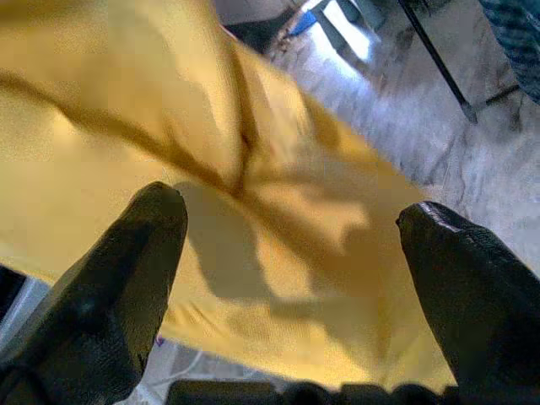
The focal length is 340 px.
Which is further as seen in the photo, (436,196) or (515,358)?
(436,196)

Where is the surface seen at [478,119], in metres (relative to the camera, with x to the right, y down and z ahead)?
(0.576, -0.218, 0.936)

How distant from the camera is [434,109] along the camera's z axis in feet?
3.472

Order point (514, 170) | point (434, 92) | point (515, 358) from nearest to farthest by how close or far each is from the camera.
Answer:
point (515, 358) < point (514, 170) < point (434, 92)

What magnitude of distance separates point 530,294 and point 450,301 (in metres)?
0.018

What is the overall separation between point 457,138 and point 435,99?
19.4cm

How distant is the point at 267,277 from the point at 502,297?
86mm

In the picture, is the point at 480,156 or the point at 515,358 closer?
the point at 515,358

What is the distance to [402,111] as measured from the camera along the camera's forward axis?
1.161 metres

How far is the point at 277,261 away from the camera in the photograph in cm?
13.5

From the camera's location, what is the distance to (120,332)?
0.062 metres

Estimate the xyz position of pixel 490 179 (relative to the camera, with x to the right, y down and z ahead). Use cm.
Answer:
(54.5, -4.7, 83.8)

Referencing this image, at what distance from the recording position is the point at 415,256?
95mm

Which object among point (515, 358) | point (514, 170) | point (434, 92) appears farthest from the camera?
point (434, 92)

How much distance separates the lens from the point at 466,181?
0.878 meters

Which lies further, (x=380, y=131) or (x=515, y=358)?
(x=380, y=131)

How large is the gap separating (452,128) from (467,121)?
4.1 cm

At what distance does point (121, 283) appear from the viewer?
62mm

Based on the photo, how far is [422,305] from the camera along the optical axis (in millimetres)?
93

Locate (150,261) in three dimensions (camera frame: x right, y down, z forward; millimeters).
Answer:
(-26, 14, 74)

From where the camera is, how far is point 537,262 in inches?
27.09
